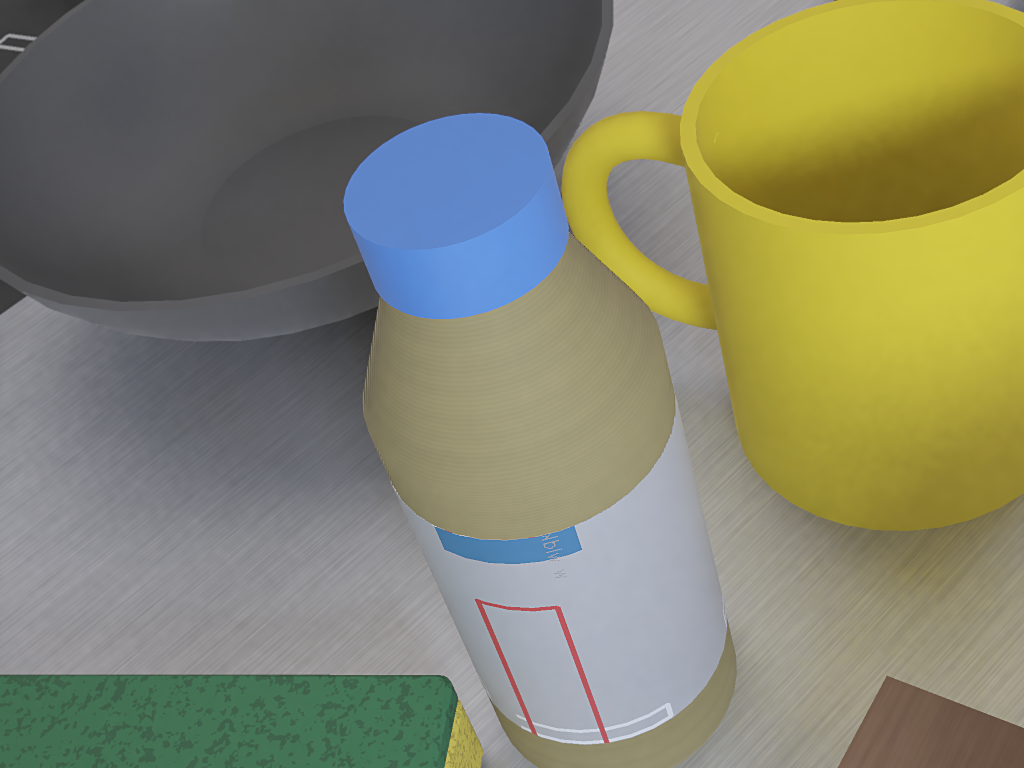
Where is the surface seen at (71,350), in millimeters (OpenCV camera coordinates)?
(-121, -9, 413)

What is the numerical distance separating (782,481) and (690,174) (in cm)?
7.5

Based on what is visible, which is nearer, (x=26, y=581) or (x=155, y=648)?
(x=155, y=648)

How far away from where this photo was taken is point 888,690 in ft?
0.860

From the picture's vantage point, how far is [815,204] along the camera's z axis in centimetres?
33.1

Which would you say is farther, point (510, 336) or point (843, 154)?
point (843, 154)

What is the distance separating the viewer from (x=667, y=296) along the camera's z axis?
13.22 inches

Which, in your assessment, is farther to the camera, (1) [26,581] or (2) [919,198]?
(1) [26,581]

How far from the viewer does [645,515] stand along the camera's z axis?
23.7cm

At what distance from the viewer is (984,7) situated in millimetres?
287

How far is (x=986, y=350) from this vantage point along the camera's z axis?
272 mm

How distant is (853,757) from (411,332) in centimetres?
10.8

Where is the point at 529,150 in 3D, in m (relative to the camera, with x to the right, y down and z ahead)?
(0.002, -0.033, 0.211)

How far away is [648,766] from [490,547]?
7.1cm

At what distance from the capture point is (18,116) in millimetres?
430

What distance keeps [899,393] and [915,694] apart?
5.5 cm

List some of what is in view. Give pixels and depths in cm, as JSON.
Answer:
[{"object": "bowl", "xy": [249, 145], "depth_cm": 45.5}]

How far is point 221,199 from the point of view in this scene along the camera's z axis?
439 mm
